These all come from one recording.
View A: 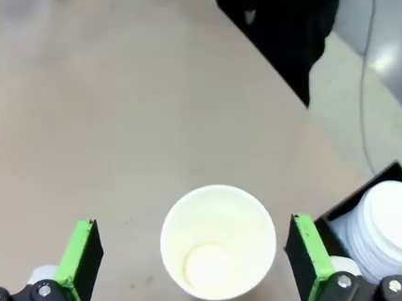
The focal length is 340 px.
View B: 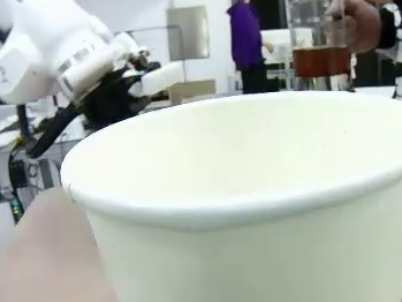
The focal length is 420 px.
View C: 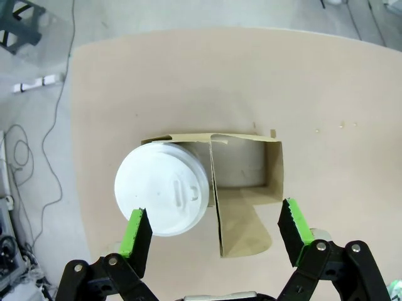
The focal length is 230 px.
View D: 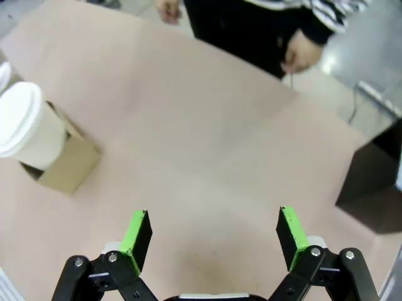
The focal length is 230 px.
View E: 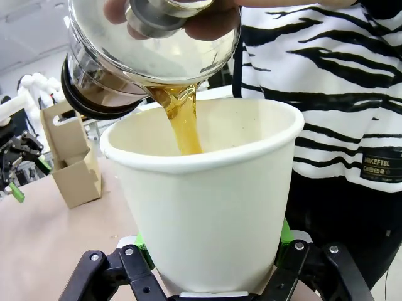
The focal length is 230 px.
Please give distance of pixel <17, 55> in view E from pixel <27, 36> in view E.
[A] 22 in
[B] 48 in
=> [B]
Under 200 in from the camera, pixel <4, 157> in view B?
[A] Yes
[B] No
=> [A]
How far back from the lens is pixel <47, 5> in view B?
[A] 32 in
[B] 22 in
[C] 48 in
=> [B]
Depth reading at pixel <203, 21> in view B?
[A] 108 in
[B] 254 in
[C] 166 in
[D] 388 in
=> [B]
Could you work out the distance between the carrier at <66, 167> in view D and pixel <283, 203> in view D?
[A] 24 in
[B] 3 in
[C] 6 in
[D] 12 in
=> [D]
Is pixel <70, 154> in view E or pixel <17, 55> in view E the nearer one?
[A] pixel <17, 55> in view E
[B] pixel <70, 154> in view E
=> [B]
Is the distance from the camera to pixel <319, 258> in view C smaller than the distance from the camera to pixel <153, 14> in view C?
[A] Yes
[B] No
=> [A]
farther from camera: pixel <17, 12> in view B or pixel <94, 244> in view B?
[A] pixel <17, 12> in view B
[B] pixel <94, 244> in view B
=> [B]
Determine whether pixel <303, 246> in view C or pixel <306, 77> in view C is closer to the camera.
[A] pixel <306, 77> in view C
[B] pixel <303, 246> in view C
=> [B]
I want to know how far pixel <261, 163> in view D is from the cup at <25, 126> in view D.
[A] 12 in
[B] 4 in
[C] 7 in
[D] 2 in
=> [A]
